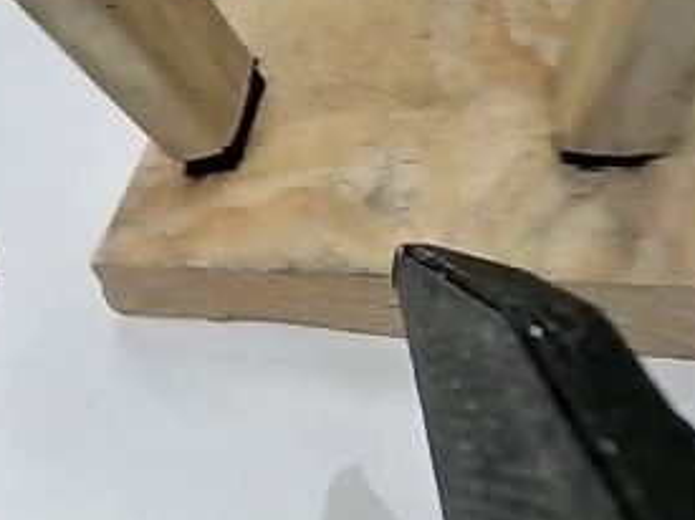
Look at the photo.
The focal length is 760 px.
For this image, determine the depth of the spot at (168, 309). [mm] About 195 millimeters.
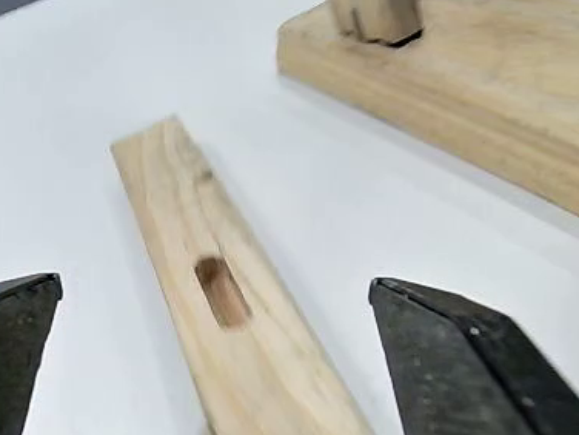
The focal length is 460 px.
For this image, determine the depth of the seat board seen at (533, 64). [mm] About 208 millimeters.
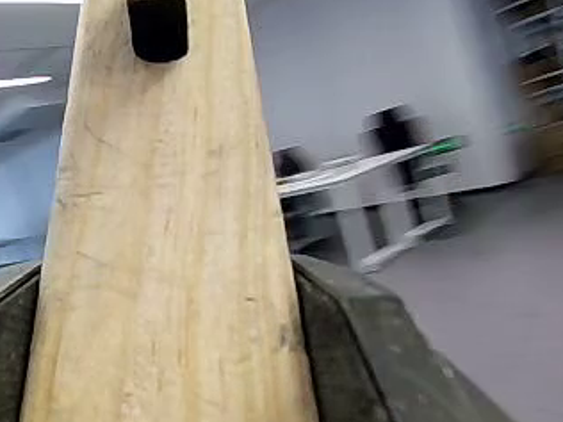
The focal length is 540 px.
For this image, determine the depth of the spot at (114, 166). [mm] About 94 millimeters.
